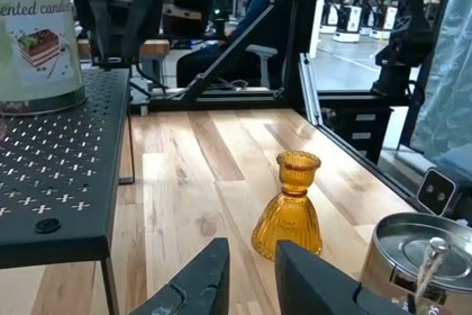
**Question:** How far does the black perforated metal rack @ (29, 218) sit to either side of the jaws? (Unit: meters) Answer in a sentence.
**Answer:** Taken left-right from the claw, the black perforated metal rack @ (29, 218) is located 0.090 m left.

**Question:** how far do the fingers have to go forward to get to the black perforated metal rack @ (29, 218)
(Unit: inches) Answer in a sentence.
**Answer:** The remaining forward travel before the fingers are even with the black perforated metal rack @ (29, 218) is 1.7 in.

